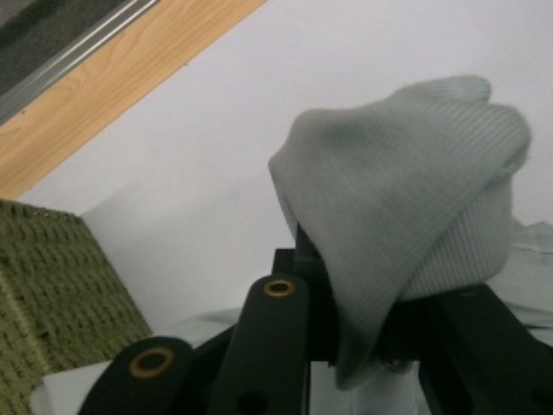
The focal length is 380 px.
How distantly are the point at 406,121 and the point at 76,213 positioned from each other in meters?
0.38

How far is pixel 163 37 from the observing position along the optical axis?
0.42 meters

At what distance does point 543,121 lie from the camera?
31.2cm

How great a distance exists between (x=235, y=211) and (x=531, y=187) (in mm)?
263

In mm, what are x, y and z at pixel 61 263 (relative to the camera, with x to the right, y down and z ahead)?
(-167, 44, 306)

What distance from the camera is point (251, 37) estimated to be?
1.236 feet

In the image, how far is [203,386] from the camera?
0.07 meters

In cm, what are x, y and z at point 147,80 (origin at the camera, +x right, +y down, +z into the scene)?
(-13.6, -13.6, 41.2)

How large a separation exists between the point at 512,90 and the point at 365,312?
33.7 cm

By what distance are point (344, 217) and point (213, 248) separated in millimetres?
285

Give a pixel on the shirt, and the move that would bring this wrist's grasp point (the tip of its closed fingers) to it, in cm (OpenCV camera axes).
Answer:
(408,227), offset (0.6, -0.4, -4.3)

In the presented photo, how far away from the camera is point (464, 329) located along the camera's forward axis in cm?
6.0

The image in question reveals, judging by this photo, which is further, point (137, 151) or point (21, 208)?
point (137, 151)

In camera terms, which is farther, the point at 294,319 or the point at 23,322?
the point at 23,322

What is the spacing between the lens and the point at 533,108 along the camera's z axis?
0.32 m

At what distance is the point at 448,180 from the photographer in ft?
0.22

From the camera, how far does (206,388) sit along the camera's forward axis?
6.6 centimetres
